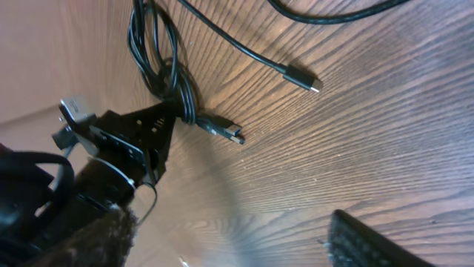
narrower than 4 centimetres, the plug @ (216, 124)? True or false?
true
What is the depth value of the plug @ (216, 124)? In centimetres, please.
The z-distance from the camera to the plug @ (216, 124) is 29.3 centimetres.
